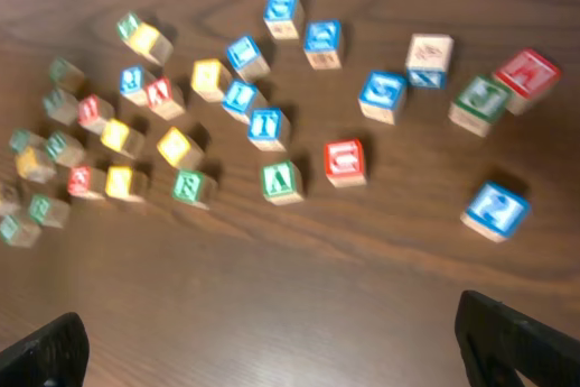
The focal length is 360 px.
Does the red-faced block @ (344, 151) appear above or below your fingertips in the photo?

above

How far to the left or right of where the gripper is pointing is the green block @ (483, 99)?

17.0 cm to the right

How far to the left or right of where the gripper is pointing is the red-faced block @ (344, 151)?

7.0 cm to the right

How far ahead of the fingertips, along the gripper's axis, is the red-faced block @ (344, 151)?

22.6 cm

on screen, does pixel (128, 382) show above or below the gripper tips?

below

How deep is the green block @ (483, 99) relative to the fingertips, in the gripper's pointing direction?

21.2 cm

